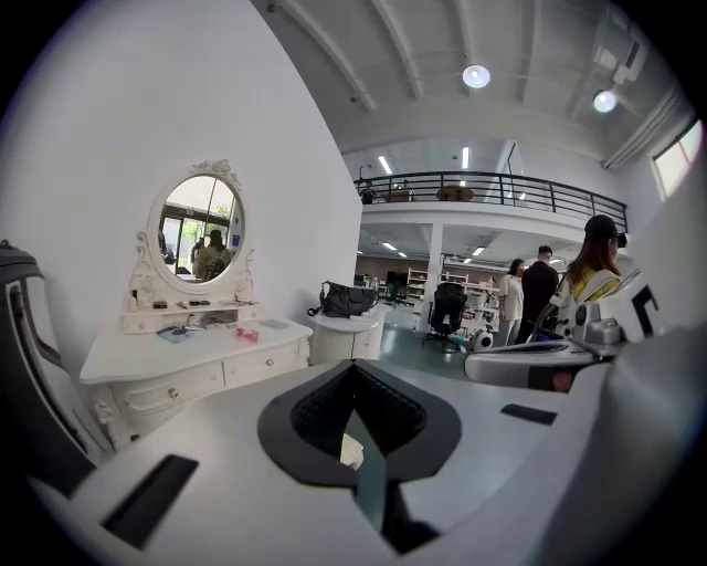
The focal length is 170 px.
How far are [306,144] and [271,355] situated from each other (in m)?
1.497

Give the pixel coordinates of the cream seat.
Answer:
[348,449]

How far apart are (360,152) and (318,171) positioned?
14.826 feet

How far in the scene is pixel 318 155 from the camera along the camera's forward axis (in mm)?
1252

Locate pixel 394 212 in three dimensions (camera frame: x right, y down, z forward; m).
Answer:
(0.965, -1.522, 3.538)

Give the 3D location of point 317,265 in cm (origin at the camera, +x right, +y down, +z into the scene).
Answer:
(-31.2, -13.2, 148.9)

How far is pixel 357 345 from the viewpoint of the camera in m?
1.108

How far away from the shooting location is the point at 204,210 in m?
0.650

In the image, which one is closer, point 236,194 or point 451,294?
point 236,194

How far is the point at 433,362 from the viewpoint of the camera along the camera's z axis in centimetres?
211.5

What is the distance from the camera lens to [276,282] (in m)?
1.112

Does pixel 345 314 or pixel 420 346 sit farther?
pixel 420 346

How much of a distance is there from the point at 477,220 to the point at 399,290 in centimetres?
341.3

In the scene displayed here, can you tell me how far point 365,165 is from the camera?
5.173 meters

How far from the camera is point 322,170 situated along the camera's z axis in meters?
1.327

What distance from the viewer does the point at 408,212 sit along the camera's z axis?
11.173 feet

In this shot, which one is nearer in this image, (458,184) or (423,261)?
(458,184)

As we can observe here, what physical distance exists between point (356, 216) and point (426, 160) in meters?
4.577
